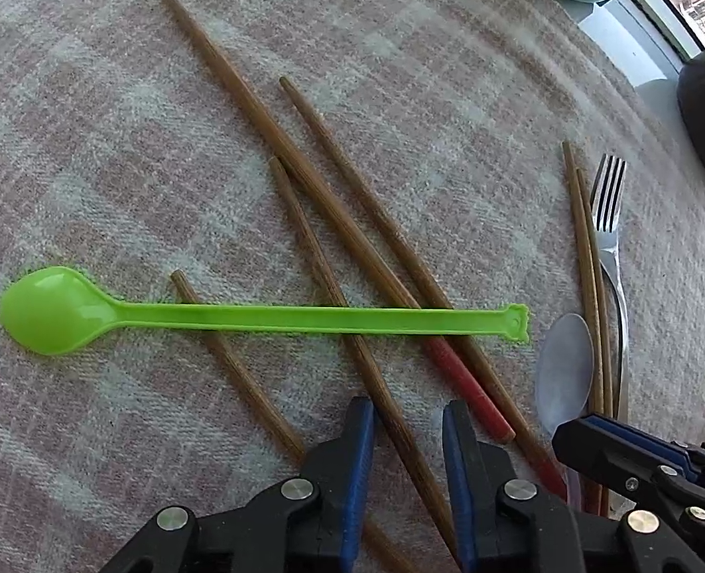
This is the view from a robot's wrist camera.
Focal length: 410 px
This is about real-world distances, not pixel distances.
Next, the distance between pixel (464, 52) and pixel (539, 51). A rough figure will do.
The distance of pixel (464, 52) from pixel (539, 51) is about 6 cm.
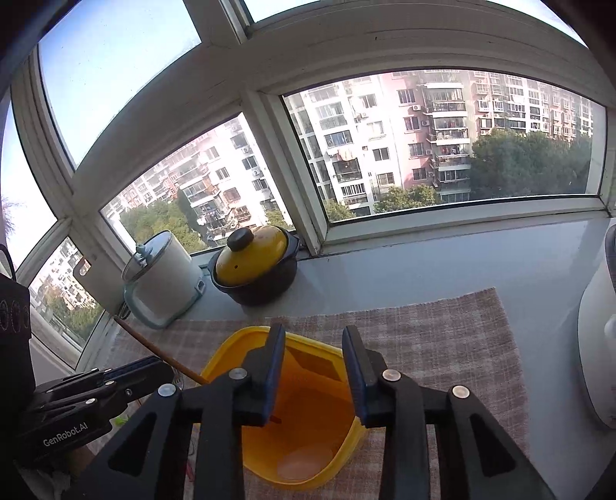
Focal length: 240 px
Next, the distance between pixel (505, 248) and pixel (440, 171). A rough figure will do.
The distance of pixel (505, 248) from pixel (440, 171) is about 19 cm.
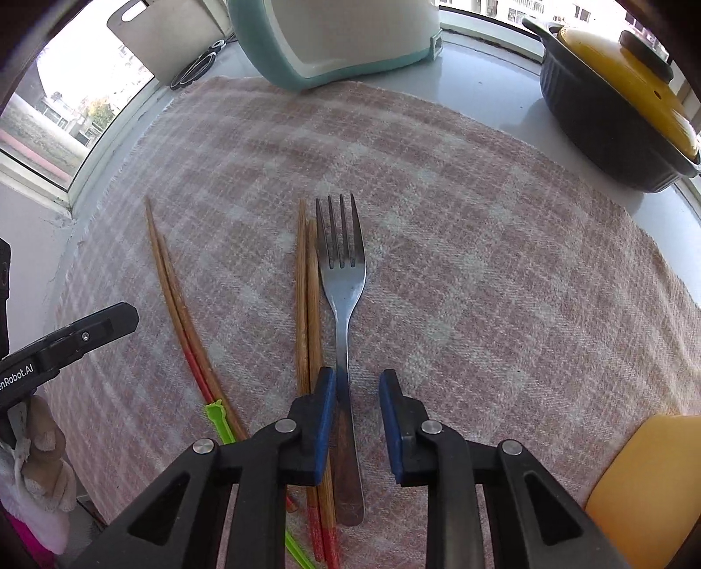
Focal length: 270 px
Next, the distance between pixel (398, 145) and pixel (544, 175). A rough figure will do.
The distance of pixel (398, 145) from pixel (544, 175) is about 10 cm.
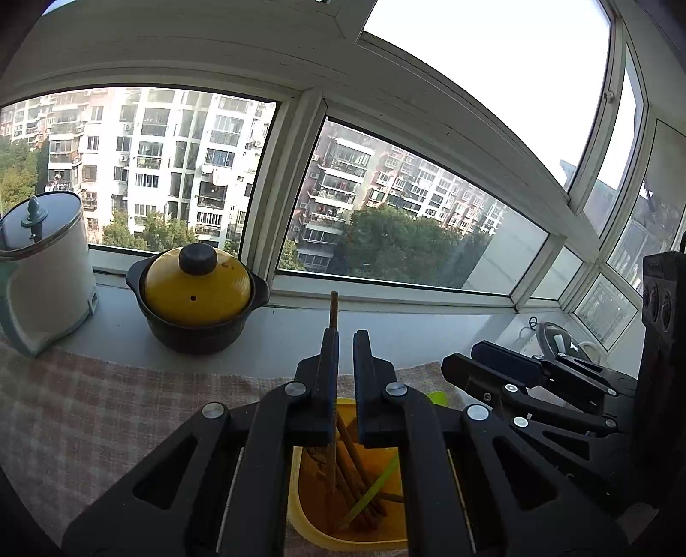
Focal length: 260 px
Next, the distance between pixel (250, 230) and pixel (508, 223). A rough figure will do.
The distance of pixel (250, 230) from pixel (508, 223) is about 64 cm.
